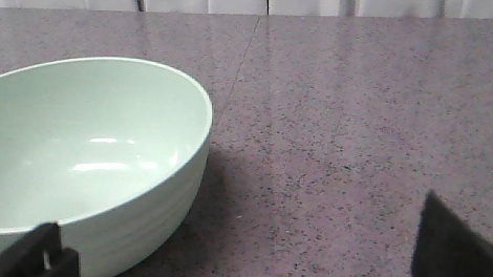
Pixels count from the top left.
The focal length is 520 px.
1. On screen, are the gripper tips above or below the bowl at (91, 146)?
Below
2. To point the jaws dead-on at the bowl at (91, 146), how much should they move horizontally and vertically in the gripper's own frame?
Left 0.120 meters and down 0.104 meters
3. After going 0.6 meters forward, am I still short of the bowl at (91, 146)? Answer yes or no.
No
